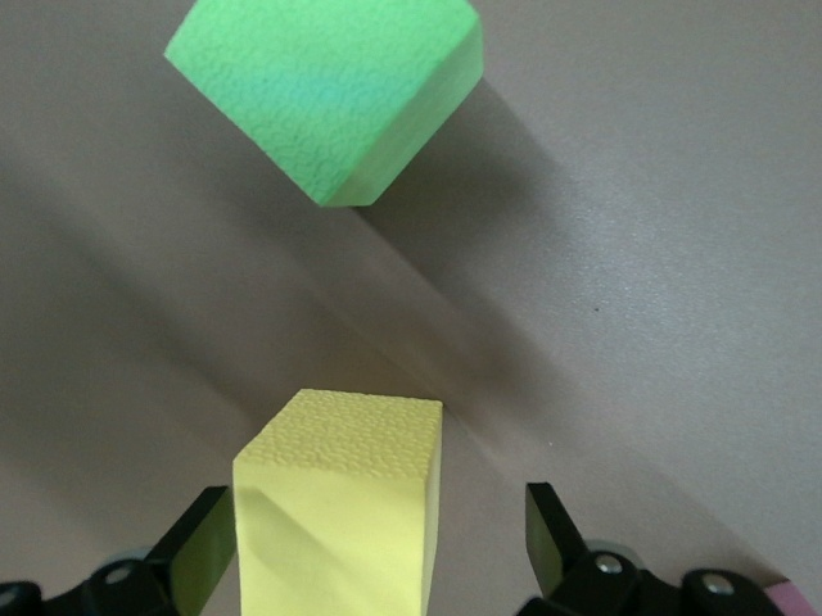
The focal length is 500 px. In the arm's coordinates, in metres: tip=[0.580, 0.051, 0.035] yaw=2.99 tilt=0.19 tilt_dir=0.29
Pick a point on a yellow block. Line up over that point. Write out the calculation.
Yellow block: at (341, 507)
Where the gripper would land: (381, 490)
Offset right in the image ≈ -0.007 m
Offset up in the image ≈ 0.006 m, ignoring height (the point only appears below the landing spot because of the viewpoint)
Image right, in the arm's axes = (cos(yaw), sin(yaw)) = (cos(2.99), sin(2.99)) = (-0.989, 0.151)
Image up, in the arm's axes = (-sin(yaw), cos(yaw)) = (-0.151, -0.989)
Move = offset right × image right + offset up × image up = -0.007 × (-0.989, 0.151) + 0.006 × (-0.151, -0.989) = (0.006, -0.007) m
New position = tip + move = (0.580, 0.051) + (0.006, -0.007) = (0.586, 0.044) m
Length of the move = √(0.006² + (-0.007)²) = 0.009 m
Lined up before moving (within 0.02 m)? 0.009 < 0.02, so yes
